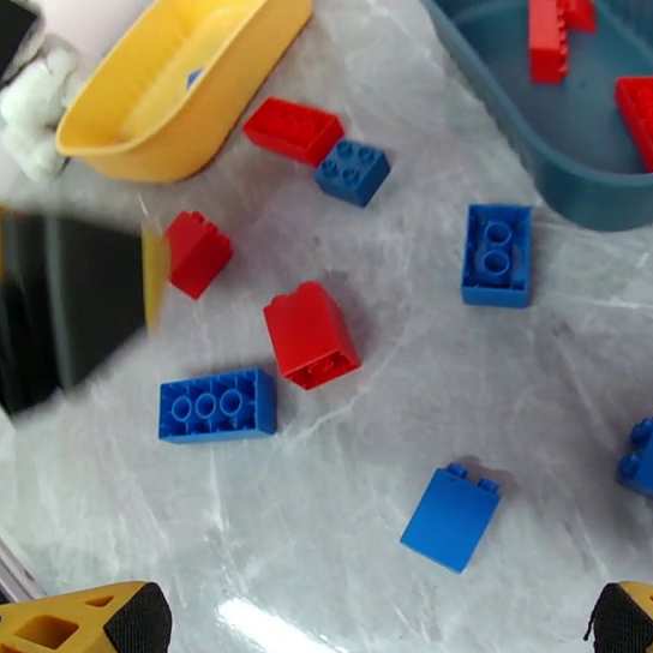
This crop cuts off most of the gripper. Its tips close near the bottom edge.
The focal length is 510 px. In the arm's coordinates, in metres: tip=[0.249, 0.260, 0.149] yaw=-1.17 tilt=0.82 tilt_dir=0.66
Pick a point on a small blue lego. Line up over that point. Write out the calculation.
Small blue lego: at (450, 519)
Spot straight below the gripper: (460, 566)
Offset right in the image ≈ -0.004 m
Offset up in the image ≈ 0.021 m
Image right, in the arm's axes = (cos(yaw), sin(yaw)) = (cos(-1.17), sin(-1.17)) = (0.390, -0.921)
Image up, in the arm's axes = (-sin(yaw), cos(yaw)) = (0.921, 0.390)
Move = offset right × image right + offset up × image up = -0.004 × (0.390, -0.921) + 0.021 × (0.921, 0.390) = (0.018, 0.012) m
Goal = tip + move = (0.249, 0.260) + (0.018, 0.012) = (0.267, 0.272) m
Length of the move = √(0.018² + 0.012²) = 0.022 m
Lined up already (within 0.02 m)? 0.022 ≥ 0.02, so no
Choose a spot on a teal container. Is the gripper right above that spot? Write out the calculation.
Teal container: at (604, 180)
Spot straight below the gripper: (460, 566)
Offset right in the image ≈ 0.075 m
Offset up in the image ≈ 0.148 m
Image right, in the arm's axes = (cos(yaw), sin(yaw)) = (cos(-1.17), sin(-1.17)) = (0.390, -0.921)
Image up, in the arm's axes = (-sin(yaw), cos(yaw)) = (0.921, 0.390)
Move = offset right × image right + offset up × image up = 0.075 × (0.390, -0.921) + 0.148 × (0.921, 0.390) = (0.166, -0.011) m
Goal = tip + move = (0.249, 0.260) + (0.166, -0.011) = (0.415, 0.249) m
Length of the move = √(0.166² + (-0.011)²) = 0.166 m
Lined up (within 0.02 m)? 0.166 ≥ 0.02, so no
